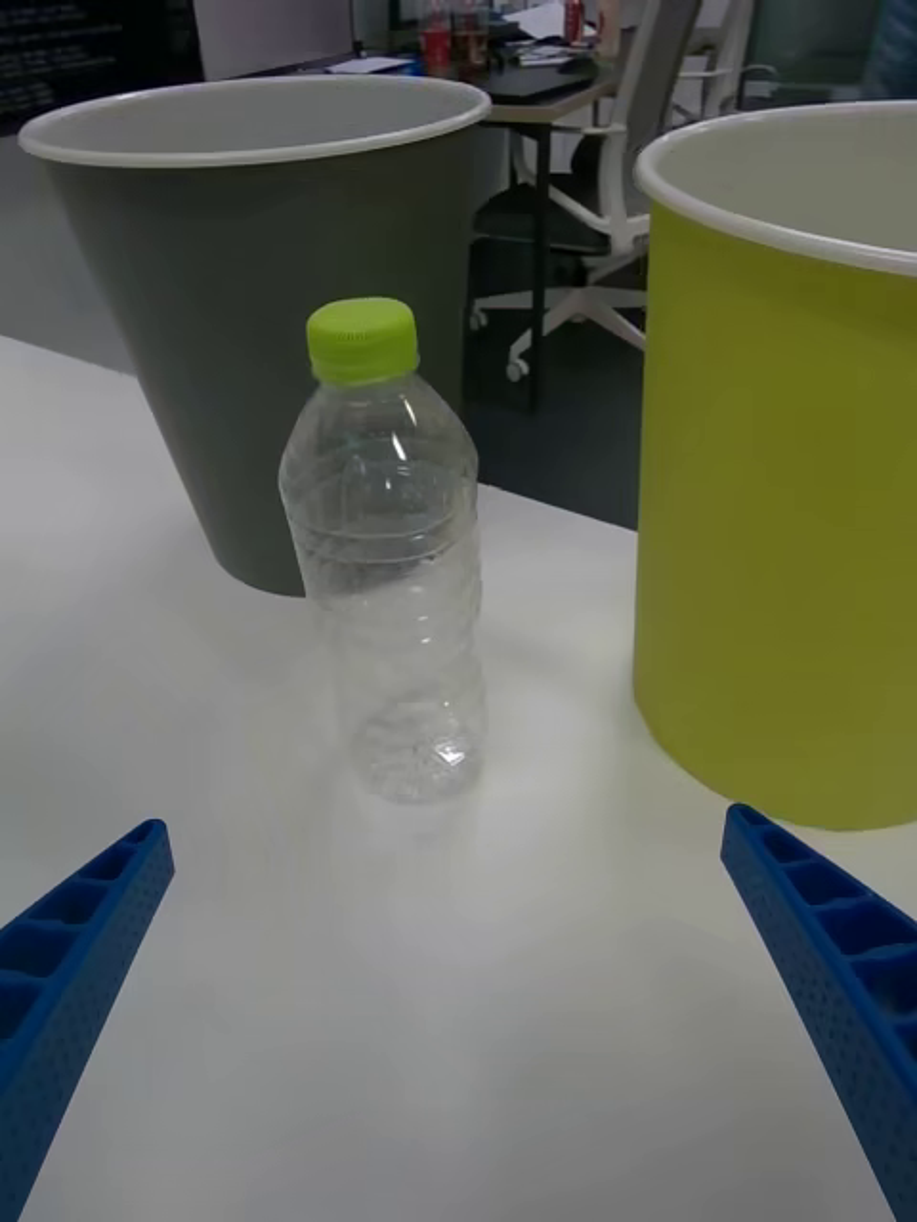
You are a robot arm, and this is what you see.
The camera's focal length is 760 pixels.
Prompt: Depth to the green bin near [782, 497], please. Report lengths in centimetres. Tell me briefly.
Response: The green bin near [782, 497] sits 22 centimetres from the camera.

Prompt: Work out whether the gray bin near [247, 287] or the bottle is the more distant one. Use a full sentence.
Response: Of the two, the gray bin near [247, 287] and the bottle, the farther is the gray bin.

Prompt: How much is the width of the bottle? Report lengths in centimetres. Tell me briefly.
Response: The width of the bottle is 6 centimetres.

